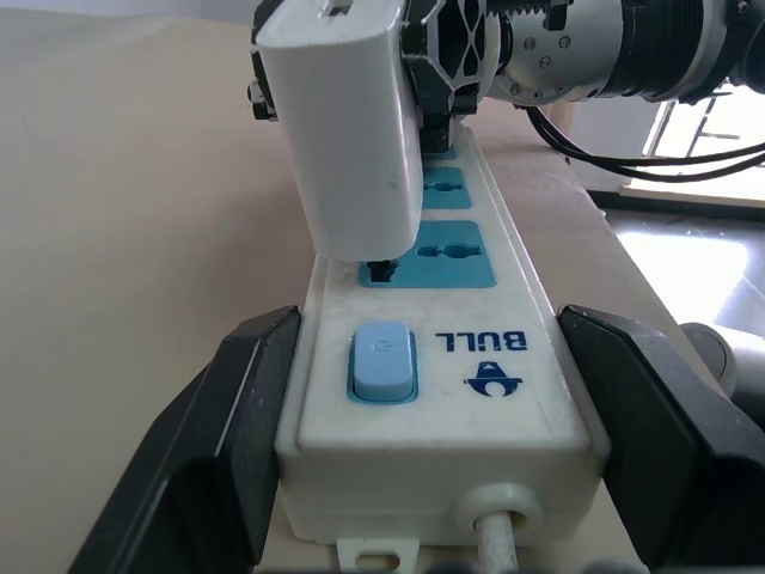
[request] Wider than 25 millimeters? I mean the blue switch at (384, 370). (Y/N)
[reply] N
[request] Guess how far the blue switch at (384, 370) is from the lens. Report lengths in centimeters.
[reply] 8.6 centimeters
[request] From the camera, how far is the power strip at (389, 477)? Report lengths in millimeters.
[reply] 81 millimeters
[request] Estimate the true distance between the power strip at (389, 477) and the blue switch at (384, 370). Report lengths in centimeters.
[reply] 1.9 centimeters
